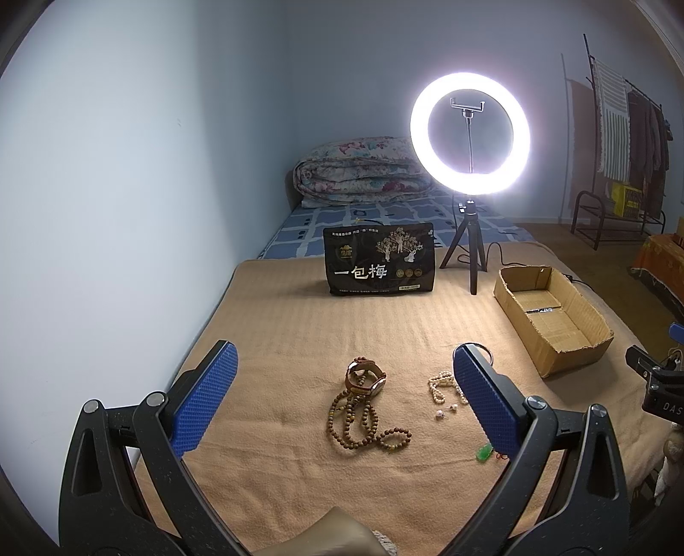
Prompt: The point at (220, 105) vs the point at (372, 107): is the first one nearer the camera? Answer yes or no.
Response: Yes.

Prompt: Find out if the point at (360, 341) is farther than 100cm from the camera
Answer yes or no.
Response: No.

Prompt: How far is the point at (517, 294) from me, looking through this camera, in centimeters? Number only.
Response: 49.0

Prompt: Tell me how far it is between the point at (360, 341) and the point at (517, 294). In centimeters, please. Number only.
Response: 36.5

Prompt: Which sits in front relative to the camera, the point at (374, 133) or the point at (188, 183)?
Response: point at (188, 183)

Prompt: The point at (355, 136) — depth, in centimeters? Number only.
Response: 154.7

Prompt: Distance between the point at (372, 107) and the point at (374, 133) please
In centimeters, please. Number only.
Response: 17.5

